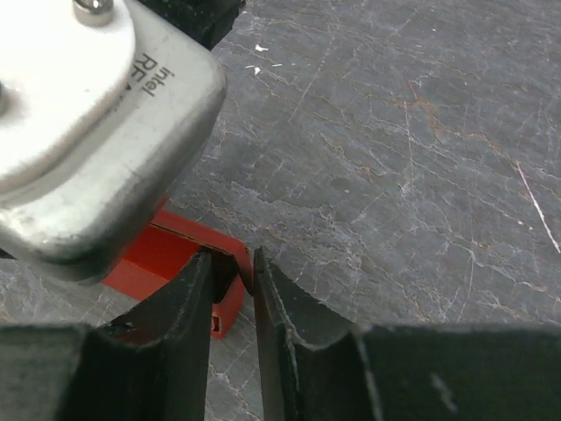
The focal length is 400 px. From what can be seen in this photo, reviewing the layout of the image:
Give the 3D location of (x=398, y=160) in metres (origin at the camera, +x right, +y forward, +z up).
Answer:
(0.082, 0.288, 0.035)

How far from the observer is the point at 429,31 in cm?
35.5

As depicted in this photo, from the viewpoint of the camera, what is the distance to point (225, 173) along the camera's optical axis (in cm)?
26.4

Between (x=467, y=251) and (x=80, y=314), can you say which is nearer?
(x=80, y=314)

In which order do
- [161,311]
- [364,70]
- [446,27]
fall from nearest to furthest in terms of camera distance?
[161,311], [364,70], [446,27]

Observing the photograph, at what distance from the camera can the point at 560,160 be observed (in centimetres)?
30.6

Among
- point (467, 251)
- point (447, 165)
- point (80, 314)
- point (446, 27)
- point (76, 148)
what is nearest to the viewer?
point (76, 148)

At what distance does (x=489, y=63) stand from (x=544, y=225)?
14.7 centimetres

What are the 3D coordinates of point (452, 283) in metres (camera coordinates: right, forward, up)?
(0.103, 0.251, -0.044)

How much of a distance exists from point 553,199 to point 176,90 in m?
0.307

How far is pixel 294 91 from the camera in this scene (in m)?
0.305

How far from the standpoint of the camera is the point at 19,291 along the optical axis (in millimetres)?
211

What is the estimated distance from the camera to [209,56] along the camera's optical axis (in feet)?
0.205

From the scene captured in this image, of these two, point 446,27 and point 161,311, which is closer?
point 161,311

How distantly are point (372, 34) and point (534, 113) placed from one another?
140mm

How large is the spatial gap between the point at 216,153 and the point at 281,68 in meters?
0.096

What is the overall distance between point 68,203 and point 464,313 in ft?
0.804

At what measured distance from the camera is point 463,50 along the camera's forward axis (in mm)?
348

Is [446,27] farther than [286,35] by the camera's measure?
Yes

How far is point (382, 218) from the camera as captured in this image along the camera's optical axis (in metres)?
0.265

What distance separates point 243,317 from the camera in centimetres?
22.3

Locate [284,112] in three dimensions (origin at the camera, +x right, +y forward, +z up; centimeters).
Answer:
(0.2, 29.5, 7.3)

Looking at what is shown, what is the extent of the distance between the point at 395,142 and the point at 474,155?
0.057 metres
